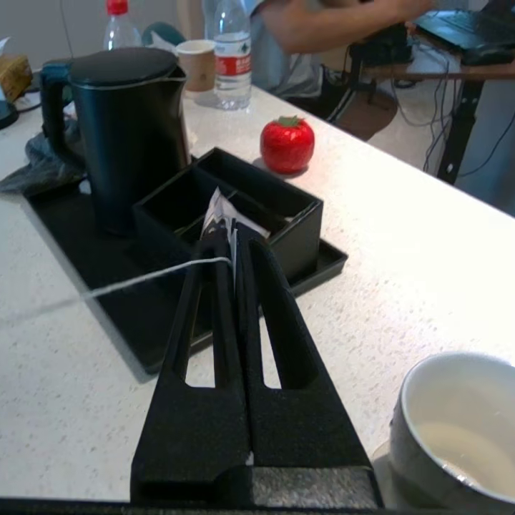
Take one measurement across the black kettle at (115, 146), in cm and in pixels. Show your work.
True span ≈ 20.5 cm
Endpoints: (112, 50), (119, 233)
Span in the image = √((119 − 112)² + (233 − 50)²) = 183 px
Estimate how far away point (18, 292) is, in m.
0.50
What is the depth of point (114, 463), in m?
0.34
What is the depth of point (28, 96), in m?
0.98
